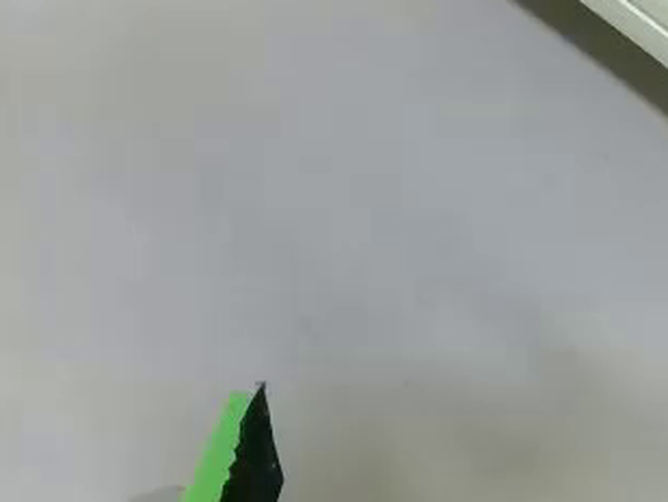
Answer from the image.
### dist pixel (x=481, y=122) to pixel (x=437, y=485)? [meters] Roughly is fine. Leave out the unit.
0.12

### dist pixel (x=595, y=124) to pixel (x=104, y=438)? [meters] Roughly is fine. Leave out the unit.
0.20

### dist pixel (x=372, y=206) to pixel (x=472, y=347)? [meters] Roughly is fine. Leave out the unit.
0.06

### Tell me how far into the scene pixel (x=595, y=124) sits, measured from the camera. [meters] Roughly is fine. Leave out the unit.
0.25

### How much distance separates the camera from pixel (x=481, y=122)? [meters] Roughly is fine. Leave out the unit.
0.26

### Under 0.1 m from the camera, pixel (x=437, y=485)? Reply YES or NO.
NO

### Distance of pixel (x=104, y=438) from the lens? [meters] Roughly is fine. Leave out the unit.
0.25

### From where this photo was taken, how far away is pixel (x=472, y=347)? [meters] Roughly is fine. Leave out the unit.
0.25

